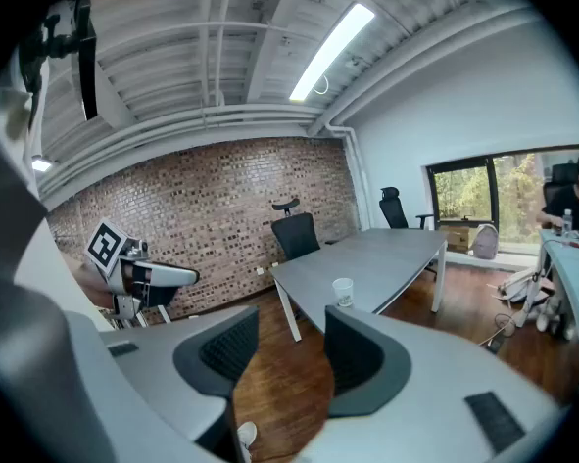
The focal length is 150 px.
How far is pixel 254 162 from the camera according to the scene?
2050 mm

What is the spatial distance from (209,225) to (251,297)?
1.206 m

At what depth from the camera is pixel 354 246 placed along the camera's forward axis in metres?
1.111

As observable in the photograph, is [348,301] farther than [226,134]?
No

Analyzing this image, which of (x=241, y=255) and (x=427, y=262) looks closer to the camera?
(x=427, y=262)

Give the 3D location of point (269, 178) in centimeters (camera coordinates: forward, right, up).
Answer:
(214.1, -29.5, 79.4)

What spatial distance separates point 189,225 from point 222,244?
0.516m

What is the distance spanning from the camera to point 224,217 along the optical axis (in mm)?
1936

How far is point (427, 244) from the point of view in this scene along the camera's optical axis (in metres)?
0.737

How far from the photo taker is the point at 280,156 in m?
2.189

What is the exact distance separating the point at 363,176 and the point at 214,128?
2.455 metres

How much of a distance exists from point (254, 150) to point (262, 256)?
1608 mm

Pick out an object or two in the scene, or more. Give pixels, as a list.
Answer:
- white shoe (244, 435)

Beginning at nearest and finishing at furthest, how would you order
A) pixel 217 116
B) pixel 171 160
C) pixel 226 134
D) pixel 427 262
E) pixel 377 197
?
1. pixel 427 262
2. pixel 217 116
3. pixel 171 160
4. pixel 226 134
5. pixel 377 197

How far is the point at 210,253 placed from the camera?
1876mm

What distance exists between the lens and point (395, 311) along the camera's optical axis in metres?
1.138

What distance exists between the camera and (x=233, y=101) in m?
1.669

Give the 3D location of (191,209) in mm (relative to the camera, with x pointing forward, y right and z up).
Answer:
(1768, -1308, 288)
